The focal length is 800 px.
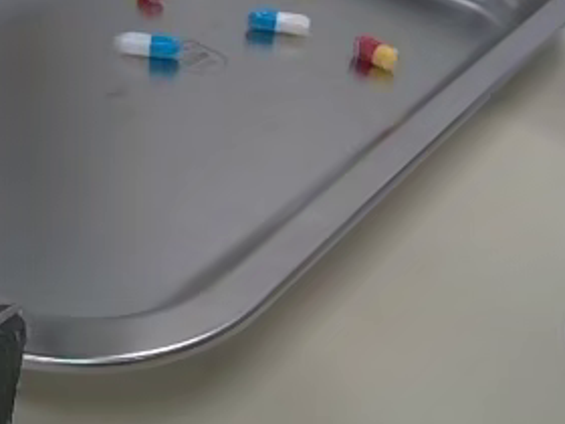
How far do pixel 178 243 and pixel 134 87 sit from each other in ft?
0.26

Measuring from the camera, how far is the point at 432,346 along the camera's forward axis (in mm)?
189

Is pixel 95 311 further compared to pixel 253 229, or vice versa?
pixel 253 229

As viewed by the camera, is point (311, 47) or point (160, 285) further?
point (311, 47)

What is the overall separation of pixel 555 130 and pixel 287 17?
0.345 feet

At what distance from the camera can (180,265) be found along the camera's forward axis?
19.4 cm

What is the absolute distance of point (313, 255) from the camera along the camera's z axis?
17.1cm

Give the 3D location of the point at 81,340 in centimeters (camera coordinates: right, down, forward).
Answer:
(-3.6, 2.3, 13.9)

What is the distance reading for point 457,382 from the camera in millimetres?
181

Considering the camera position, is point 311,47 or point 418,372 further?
point 311,47

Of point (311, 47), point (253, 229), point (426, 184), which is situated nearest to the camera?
point (253, 229)

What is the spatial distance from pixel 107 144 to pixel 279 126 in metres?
0.06

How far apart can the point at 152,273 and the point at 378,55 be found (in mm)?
140

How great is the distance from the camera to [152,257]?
19.4 cm

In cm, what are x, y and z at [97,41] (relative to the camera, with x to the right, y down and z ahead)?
(-6.5, -6.0, 27.9)

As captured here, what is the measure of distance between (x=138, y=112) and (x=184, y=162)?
3.0cm

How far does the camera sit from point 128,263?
0.19 m

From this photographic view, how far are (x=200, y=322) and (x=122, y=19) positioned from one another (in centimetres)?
17.9

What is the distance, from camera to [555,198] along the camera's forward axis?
24.6 centimetres

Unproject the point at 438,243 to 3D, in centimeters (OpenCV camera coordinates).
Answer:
(4.2, 0.9, 22.0)

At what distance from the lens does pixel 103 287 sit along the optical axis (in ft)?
0.60

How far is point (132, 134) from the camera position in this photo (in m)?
0.24

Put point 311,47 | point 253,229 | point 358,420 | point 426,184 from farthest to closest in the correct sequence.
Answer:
point 311,47 > point 426,184 > point 253,229 > point 358,420
